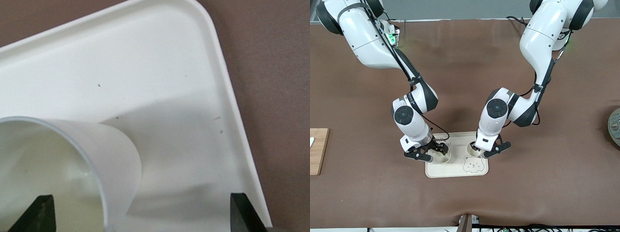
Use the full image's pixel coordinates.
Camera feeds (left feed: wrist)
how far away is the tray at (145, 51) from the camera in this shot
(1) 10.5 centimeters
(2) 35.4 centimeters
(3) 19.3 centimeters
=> 3
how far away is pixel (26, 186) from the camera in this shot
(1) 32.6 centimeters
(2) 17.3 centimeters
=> 2
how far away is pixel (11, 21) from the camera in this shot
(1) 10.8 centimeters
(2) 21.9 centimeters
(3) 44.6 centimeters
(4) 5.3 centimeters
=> 2
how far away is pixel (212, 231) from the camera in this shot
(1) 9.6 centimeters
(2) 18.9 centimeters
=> 2
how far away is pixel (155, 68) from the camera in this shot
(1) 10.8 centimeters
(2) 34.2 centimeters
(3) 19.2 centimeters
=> 3
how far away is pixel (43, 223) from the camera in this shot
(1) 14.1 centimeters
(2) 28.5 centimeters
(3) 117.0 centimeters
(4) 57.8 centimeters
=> 1
